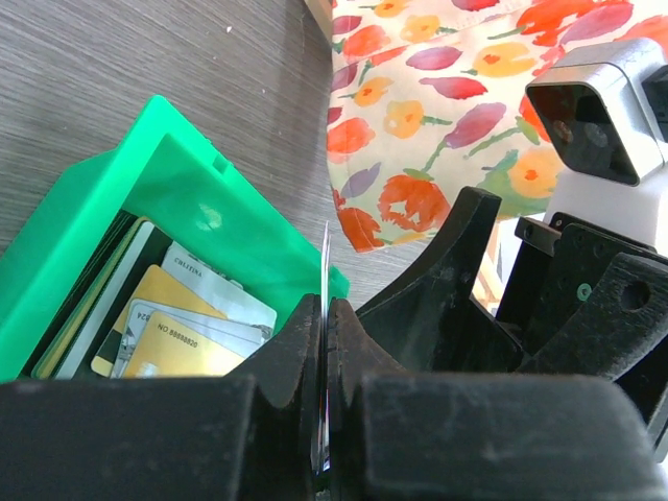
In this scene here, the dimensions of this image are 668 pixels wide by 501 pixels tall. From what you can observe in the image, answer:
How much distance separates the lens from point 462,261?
0.643 ft

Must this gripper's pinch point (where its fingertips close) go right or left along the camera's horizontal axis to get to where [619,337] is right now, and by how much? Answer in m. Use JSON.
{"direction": "right", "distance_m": 0.075}

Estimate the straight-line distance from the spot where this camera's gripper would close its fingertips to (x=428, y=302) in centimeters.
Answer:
6.6

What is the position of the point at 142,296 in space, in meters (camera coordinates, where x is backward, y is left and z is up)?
(-0.206, 0.088, -0.021)

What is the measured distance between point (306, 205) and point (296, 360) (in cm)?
26.9

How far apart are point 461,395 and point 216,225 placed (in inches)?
7.58

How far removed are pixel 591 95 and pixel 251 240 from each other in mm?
150

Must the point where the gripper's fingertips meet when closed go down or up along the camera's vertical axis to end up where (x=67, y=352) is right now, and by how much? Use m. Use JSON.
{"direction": "down", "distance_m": 0.023}

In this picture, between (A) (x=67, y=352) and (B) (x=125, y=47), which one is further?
(B) (x=125, y=47)

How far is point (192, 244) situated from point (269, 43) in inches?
7.04

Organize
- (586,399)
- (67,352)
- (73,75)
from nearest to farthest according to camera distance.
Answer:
(586,399) < (67,352) < (73,75)

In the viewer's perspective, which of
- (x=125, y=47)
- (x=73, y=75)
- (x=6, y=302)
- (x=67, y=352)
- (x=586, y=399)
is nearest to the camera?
(x=586, y=399)

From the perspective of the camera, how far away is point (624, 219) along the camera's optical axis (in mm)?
151

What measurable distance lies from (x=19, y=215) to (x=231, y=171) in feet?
0.306

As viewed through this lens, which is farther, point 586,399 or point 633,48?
point 633,48

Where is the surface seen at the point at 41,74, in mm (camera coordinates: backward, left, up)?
(-200, 132, 79)

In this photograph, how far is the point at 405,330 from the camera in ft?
0.649

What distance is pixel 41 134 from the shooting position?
0.198 m

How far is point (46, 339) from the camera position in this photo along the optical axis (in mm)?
183

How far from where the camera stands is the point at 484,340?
0.187m

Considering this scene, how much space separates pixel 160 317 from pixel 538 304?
163mm

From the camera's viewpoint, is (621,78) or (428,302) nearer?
(621,78)

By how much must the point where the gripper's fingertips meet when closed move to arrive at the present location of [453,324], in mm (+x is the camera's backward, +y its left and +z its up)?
(-53, -57, -14)

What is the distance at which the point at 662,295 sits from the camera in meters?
0.107

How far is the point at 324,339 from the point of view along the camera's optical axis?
10.6cm

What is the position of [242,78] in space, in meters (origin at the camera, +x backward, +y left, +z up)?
(-0.305, 0.062, 0.116)

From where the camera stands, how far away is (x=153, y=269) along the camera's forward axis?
0.696ft
